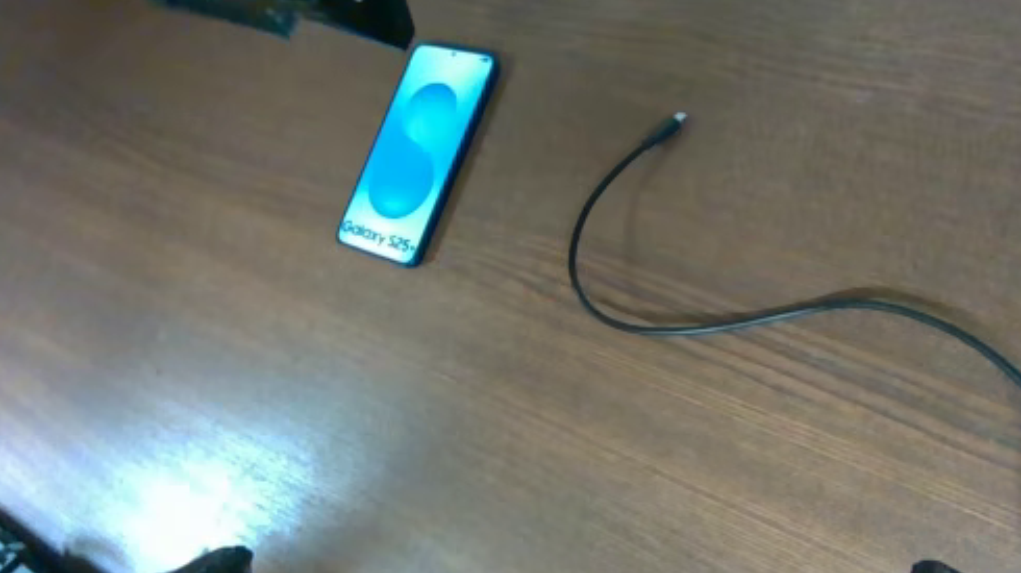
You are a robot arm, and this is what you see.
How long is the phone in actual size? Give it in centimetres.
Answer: 16.0 cm
